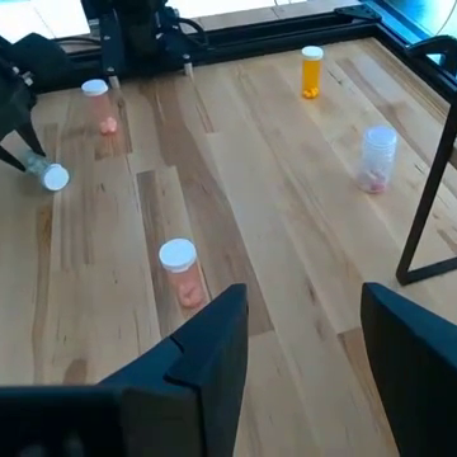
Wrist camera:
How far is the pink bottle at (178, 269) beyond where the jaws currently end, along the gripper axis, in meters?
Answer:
0.170 meters more.
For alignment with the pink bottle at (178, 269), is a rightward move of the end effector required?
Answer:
No.
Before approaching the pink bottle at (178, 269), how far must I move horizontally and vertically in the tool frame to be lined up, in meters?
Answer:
It's 0.079 meters to the left and 0.076 meters down.
